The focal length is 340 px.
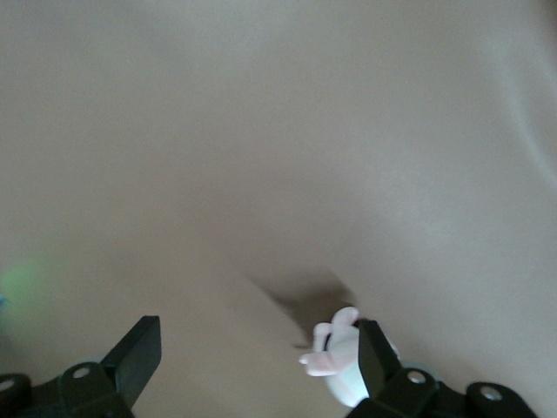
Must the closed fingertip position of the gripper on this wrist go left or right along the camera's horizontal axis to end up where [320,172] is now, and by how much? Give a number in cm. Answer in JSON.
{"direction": "right", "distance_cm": 7.2}

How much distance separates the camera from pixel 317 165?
52.1 centimetres

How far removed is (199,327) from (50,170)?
0.366 m

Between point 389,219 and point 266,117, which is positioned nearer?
point 266,117

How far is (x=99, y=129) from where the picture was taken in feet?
1.646

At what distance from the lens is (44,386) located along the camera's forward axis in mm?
109

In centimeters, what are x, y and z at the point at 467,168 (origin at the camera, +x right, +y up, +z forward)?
(29.1, 6.9, 52.2)

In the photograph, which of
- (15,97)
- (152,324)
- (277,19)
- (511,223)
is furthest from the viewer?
(511,223)

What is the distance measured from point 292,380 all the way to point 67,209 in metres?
0.519

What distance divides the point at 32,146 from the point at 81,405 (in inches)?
21.82

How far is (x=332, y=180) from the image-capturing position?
0.530 metres

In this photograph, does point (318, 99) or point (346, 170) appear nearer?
point (318, 99)

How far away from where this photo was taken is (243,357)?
2.138 ft

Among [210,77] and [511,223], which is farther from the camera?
[511,223]

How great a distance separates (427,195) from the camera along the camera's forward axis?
538 mm

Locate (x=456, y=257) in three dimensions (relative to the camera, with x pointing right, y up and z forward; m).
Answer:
(0.301, -0.076, 0.575)

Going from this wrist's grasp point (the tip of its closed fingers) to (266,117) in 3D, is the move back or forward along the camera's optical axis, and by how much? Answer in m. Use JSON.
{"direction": "forward", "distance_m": 0.333}

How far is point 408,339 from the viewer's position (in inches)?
25.00

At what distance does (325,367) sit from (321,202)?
0.258 metres

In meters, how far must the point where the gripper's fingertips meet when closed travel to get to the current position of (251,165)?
0.384

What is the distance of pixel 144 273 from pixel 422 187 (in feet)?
1.601

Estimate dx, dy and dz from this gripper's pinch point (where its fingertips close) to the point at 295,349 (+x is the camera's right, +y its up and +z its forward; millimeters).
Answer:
(38, -200, 480)

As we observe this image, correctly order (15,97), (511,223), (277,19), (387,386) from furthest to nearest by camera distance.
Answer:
(511,223), (15,97), (277,19), (387,386)

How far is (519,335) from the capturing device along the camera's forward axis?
0.630 m

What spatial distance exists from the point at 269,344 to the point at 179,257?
0.786 ft

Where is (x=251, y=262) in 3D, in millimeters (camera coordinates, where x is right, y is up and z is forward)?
(-51, -86, 581)

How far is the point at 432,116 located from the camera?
0.495 m
